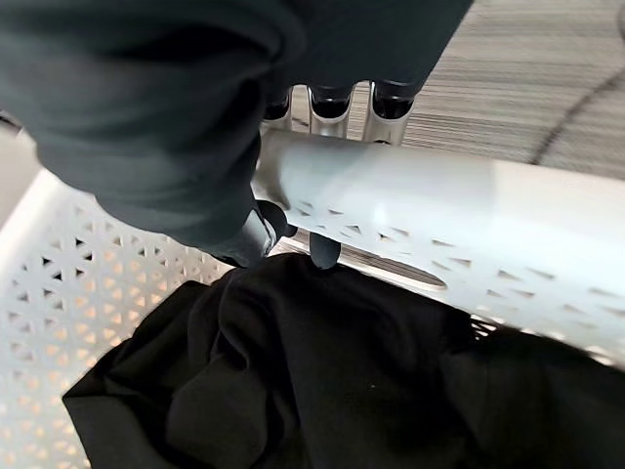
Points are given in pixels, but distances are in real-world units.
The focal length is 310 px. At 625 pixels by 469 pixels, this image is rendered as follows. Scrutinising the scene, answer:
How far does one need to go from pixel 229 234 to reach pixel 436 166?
62mm

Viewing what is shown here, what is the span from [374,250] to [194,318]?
0.13 metres

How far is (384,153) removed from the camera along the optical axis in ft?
0.32

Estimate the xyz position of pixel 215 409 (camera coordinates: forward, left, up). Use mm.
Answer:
(153, 40, -80)

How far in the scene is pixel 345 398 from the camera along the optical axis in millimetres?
141

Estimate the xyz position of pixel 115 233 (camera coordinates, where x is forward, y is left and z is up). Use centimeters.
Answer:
(19.7, 11.6, 1.1)

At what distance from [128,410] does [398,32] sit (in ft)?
0.65

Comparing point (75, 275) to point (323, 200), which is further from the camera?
point (75, 275)

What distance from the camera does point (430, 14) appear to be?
0.07m

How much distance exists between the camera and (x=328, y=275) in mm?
177

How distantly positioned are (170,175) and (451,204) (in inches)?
2.78

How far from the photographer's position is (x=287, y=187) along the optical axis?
0.11 meters

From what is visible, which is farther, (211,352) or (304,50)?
(211,352)

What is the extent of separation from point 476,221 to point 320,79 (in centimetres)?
5.5

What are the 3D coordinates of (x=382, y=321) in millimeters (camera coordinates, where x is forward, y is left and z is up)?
(163, -45, -38)

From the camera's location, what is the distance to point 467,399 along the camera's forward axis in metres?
0.14

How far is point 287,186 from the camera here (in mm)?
112

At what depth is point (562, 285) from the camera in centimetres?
7.7

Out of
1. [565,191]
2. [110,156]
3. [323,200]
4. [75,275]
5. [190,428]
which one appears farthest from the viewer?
[75,275]

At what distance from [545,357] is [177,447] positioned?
17.9cm

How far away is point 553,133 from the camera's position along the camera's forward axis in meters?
0.51

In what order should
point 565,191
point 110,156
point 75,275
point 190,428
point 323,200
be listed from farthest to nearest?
1. point 75,275
2. point 190,428
3. point 323,200
4. point 565,191
5. point 110,156

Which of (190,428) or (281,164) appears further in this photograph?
(190,428)
